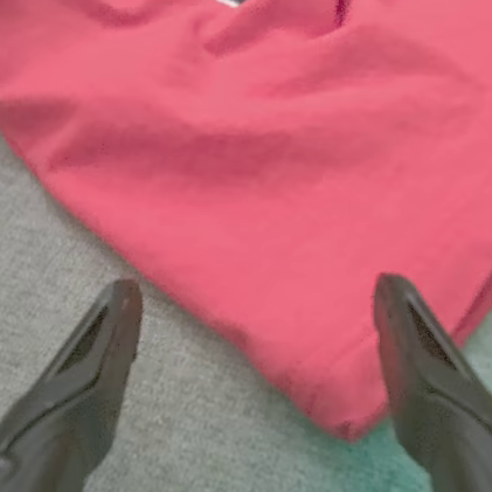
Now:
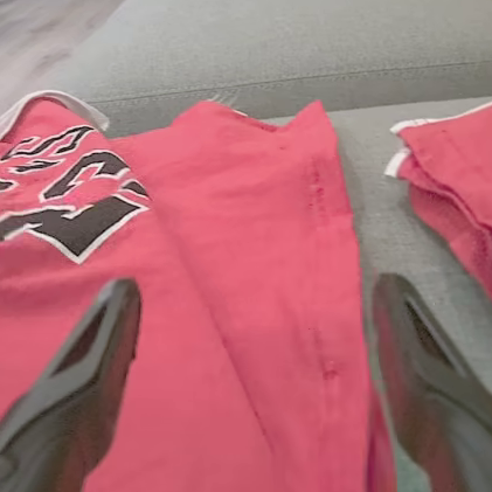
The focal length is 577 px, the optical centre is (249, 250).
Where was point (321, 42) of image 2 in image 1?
out of view
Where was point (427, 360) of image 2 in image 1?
on the gripper
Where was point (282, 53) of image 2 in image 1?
out of view
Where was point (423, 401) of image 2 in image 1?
on the gripper
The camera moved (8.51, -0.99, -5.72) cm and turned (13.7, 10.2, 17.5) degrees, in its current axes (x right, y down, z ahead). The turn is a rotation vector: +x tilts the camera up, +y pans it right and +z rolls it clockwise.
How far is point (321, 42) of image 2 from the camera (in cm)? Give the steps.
Match in image 1: out of view, so can't triangulate
Depth ≈ 57.5 cm
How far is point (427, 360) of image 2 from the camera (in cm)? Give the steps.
Match in image 1: it moves with the camera, so can't triangulate
Depth ≈ 8.7 cm
